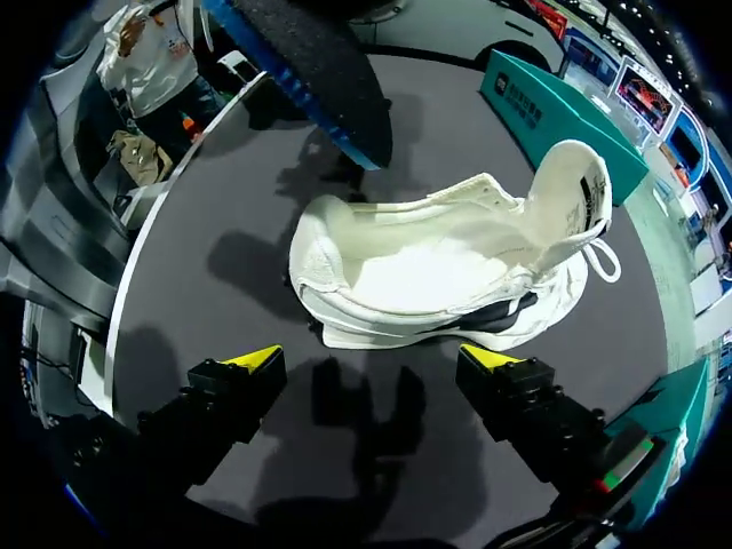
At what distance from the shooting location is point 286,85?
0.04m

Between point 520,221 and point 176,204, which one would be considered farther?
point 176,204

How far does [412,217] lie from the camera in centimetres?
15.9

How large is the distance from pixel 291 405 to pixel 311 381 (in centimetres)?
2.9

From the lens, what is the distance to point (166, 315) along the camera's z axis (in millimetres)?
196

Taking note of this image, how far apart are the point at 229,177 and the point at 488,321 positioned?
1.181 feet

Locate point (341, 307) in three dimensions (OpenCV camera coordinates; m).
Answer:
(-0.016, 0.023, 0.126)

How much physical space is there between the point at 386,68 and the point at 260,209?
1.910 feet

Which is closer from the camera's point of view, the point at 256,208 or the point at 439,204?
the point at 439,204

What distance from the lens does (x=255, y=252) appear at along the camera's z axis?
23.6 centimetres

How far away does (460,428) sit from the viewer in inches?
6.50

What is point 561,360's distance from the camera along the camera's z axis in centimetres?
18.9

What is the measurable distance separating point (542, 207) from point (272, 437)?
277 millimetres

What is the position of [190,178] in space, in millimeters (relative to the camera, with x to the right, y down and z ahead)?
(-293, -136, 295)

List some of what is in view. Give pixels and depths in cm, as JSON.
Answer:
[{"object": "insole", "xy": [310, 69], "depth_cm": 4.4}, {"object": "shoe", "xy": [447, 268], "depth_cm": 20.8}]

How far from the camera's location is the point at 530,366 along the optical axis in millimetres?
70

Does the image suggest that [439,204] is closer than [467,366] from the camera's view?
No

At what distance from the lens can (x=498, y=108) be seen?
1.369ft
